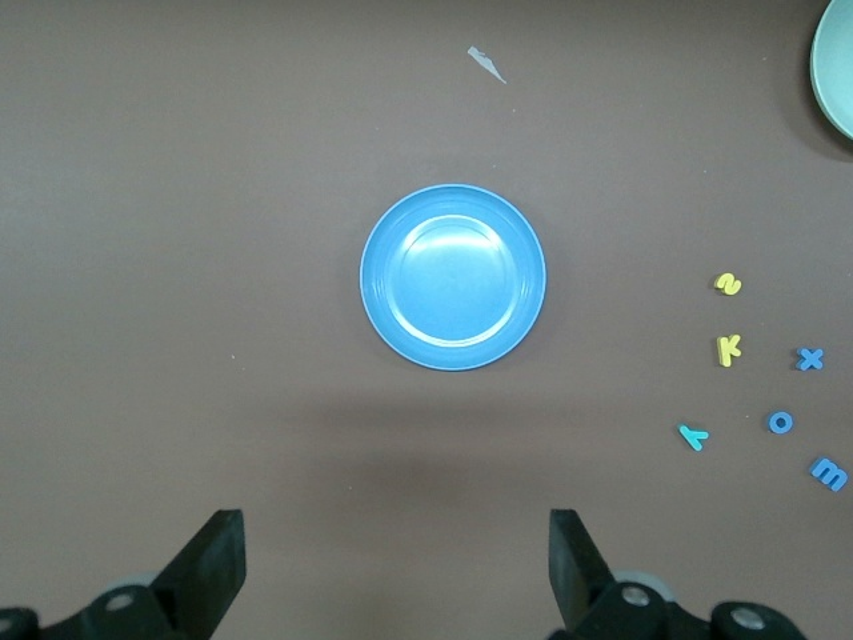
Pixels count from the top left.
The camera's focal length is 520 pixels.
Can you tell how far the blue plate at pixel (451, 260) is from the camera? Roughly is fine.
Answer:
0.56 meters
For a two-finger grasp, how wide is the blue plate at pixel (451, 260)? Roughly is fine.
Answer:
0.20 meters
